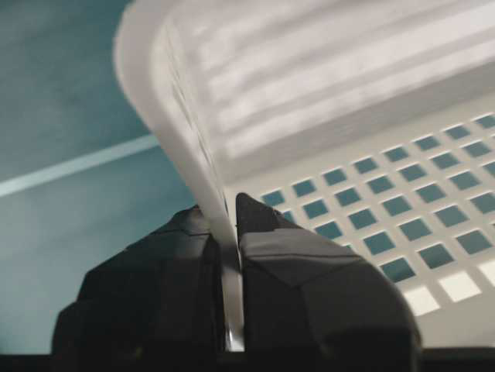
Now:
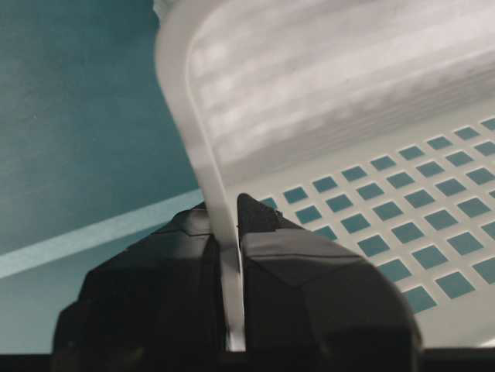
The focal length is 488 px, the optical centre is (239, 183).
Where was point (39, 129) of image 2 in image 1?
[93, 86]
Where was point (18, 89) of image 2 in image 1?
[84, 67]
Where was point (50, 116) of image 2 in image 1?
[98, 80]
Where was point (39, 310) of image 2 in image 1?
[91, 188]
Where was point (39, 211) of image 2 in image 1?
[92, 129]
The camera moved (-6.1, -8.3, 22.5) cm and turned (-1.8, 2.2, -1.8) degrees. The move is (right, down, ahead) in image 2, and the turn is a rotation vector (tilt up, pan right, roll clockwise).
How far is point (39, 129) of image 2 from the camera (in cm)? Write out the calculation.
Same point in image 1: (93, 86)
Lens distortion: small
With the camera's turn undone = (93, 86) rotated by (1.8, -2.2, 1.8) degrees = (75, 64)
Shift in y = 64 - 129 = -65 px
Pixels from centre = 64 - 183 = -119 px
Depth = (focal length * move down - pixels from centre * move ahead) / shift = (488 * (-8.3) - (-119) * 22.5) / (-65) = (-4050.4 - (-2677.5)) / (-65) = -1372.9 / (-65) = 21.1 cm
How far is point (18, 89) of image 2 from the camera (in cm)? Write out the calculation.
Same point in image 1: (84, 67)
Lens distortion: small
With the camera's turn undone = (84, 67) rotated by (1.8, -2.2, 1.8) degrees = (66, 44)
Shift in x = 66 - 18 = 48 px
Pixels from centre = 66 - 239 = -173 px
Depth = (focal length * move right - pixels from centre * move ahead) / shift = (488 * (-6.1) - (-173) * 22.5) / 48 = (-2976.8 - (-3892.5)) / 48 = 915.7 / 48 = 19.1 cm
